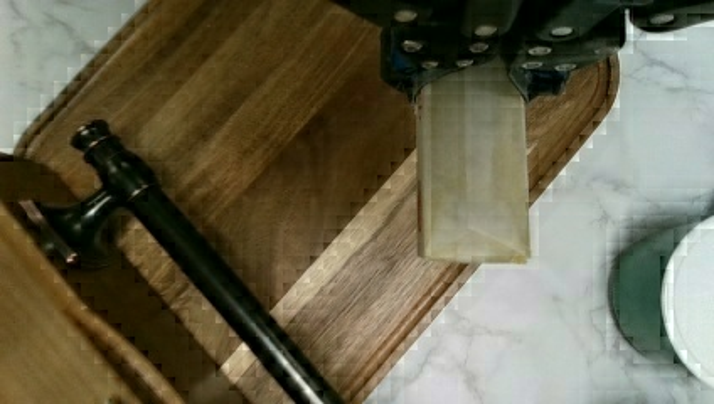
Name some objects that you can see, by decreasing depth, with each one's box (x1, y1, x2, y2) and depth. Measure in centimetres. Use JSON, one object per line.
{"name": "wooden cutting board", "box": [17, 0, 618, 402], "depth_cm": 38.4}
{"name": "brown wooden board", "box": [0, 204, 140, 404], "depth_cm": 36.1}
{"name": "green cup", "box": [610, 224, 697, 362], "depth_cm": 35.9}
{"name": "black metal handle", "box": [72, 121, 342, 404], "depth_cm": 31.0}

